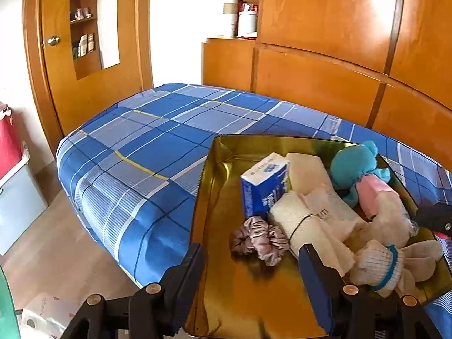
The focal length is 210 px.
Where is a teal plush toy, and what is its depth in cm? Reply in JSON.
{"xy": [353, 166], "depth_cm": 27.3}
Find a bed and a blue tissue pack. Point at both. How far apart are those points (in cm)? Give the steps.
Bed: at (142, 143), depth ≈ 37.5 cm
Blue tissue pack: at (265, 185), depth ≈ 20.4 cm
Gap across the image ≈ 24.6 cm
Depth gap = 37.5 - 20.4 = 17.1 cm
Distance = √(gap across the image² + depth gap²) = √(24.6² + 17.1²) = 30.0 cm
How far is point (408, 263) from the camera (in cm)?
17.5
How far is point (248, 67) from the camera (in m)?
0.60
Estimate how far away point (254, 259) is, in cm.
22.0
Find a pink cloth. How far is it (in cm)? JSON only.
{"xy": [373, 191], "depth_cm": 25.0}
